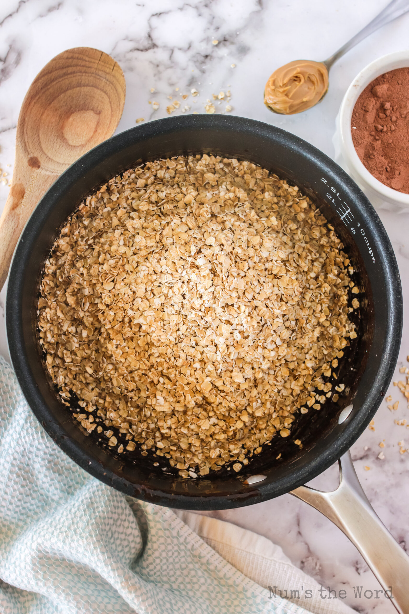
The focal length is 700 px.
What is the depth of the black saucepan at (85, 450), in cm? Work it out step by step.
Edges: (4, 311), (403, 311)
Real size ≈ 23.7 cm
Size in pixels = 403 - 4 = 399 px
Distance from the camera = focal length * real size / size in pixels = 700 * 23.7 / 399 = 41.6 cm
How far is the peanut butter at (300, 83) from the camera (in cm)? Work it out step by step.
Edges: (264, 87), (327, 87)
Real size ≈ 4.1 cm
Size in pixels = 327 - 264 = 63 px
Distance from the camera = focal length * real size / size in pixels = 700 * 4.1 / 63 = 45.6 cm
